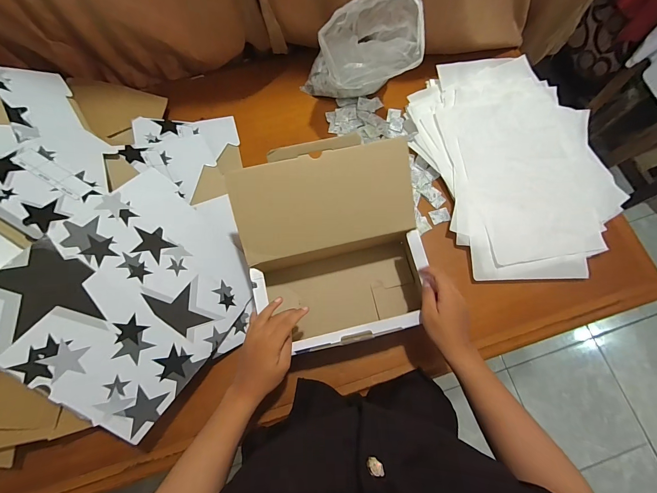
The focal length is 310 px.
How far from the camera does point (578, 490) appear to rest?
1.042 feet

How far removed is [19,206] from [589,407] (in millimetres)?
1735

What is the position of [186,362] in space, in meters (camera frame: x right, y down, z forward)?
(-0.217, 0.178, 0.472)

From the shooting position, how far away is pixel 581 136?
63.5 centimetres

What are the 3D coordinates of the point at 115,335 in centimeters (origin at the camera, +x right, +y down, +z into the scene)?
(-29.9, 12.4, 43.3)

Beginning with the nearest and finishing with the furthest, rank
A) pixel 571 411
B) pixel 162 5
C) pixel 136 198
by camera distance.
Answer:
1. pixel 136 198
2. pixel 162 5
3. pixel 571 411

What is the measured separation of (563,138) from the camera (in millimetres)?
629

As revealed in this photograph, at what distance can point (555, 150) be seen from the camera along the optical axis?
0.63 meters

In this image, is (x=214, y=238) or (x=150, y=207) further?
(x=214, y=238)

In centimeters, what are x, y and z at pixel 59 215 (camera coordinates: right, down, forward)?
(-37.0, -4.2, 42.5)

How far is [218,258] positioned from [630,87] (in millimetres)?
1504

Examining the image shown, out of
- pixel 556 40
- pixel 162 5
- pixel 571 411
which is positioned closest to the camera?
pixel 162 5

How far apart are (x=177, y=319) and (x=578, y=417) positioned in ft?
4.69

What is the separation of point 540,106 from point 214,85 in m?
0.72

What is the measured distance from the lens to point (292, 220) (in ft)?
1.59

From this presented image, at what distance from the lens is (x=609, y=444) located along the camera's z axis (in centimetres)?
113.4

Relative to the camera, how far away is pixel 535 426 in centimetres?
36.9

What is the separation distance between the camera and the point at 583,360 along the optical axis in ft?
3.99

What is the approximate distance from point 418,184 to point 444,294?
0.27 metres

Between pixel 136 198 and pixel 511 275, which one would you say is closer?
pixel 136 198

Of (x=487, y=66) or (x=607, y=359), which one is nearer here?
(x=487, y=66)

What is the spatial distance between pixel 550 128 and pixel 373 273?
18.83 inches

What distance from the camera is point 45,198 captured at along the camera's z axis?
42.9 centimetres
